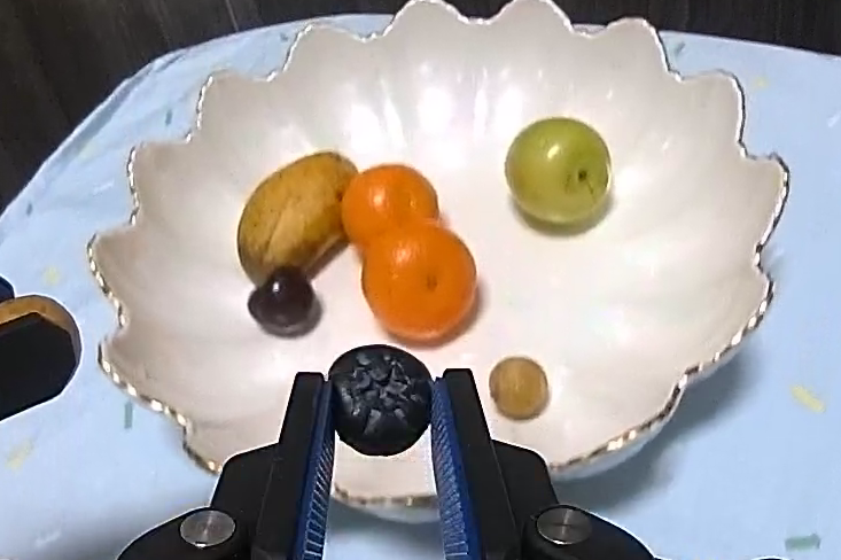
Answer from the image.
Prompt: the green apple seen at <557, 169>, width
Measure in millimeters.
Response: Roughly 48 mm

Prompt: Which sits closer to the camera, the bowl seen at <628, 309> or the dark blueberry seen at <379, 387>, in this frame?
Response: The dark blueberry

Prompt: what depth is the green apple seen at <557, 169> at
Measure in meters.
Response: Roughly 0.300 m

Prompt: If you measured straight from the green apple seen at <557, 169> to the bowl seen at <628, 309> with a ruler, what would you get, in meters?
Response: Roughly 0.068 m

